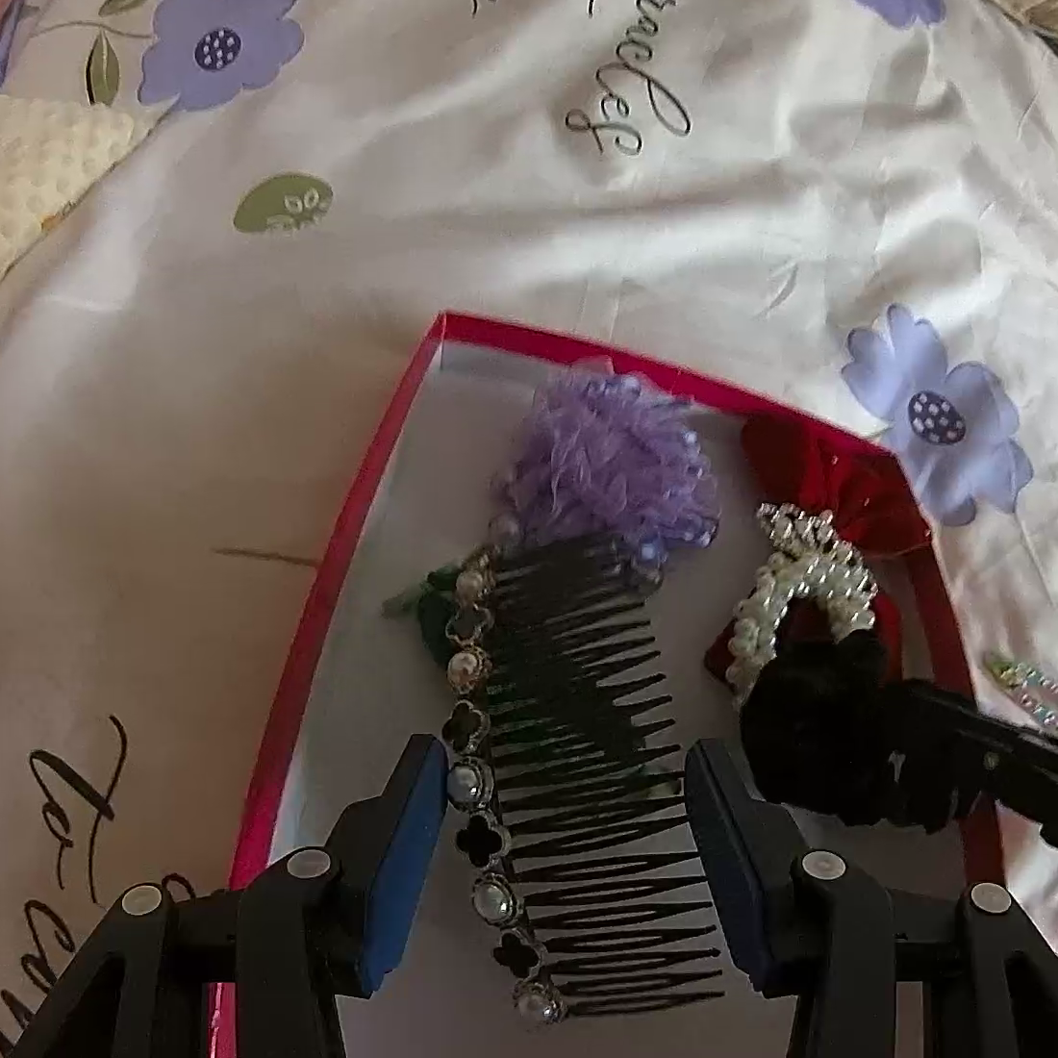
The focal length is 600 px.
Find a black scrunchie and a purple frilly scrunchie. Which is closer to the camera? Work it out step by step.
Black scrunchie: at (823, 718), depth ≈ 14.5 cm
Purple frilly scrunchie: at (605, 462), depth ≈ 18.0 cm
Comparison: 14.5 < 18.0
Closer to the camera: black scrunchie
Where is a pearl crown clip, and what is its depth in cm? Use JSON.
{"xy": [806, 584], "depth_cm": 18.1}
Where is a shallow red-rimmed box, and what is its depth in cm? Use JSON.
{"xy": [321, 601], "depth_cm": 13.5}
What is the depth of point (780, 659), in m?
0.155
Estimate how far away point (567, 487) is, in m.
0.174
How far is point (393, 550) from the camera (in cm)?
17.2
